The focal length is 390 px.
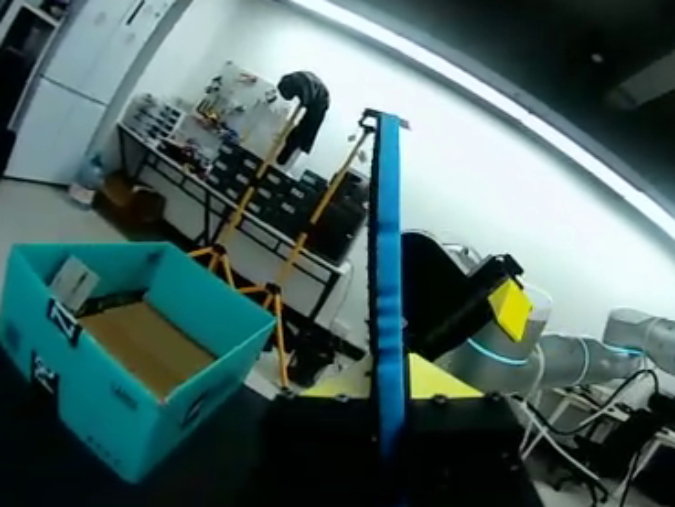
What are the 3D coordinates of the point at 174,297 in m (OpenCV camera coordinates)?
(-0.341, 0.096, 0.751)

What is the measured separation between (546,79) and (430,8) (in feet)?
3.864

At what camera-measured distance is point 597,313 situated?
2980 millimetres

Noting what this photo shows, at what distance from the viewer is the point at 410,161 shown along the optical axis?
3100 millimetres

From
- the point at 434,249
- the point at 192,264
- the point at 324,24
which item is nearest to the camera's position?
the point at 434,249

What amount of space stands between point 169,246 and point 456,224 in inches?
106.72

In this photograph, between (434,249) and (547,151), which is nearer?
(434,249)

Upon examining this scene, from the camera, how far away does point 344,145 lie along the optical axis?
3.148 m

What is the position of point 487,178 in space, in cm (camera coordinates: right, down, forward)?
(126.3, -62.8, 303.8)

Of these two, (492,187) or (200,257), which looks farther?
(492,187)

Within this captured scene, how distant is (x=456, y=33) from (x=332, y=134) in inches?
54.37

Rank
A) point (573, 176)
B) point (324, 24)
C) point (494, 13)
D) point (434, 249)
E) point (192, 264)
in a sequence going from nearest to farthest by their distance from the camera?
point (434, 249) < point (192, 264) < point (494, 13) < point (573, 176) < point (324, 24)

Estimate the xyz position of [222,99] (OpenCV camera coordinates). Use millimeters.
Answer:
(-1123, -1406, 3312)

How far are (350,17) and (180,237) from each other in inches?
97.16

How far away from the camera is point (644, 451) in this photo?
8.370 feet

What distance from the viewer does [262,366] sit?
2.398m

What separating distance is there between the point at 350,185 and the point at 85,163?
2.269 meters

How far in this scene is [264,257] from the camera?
3.242 m

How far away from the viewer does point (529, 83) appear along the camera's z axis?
2.684m

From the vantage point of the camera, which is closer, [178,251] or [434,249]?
[434,249]

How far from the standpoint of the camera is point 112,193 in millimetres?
2872

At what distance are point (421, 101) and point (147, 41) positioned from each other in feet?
8.288

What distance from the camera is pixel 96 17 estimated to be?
2024 mm
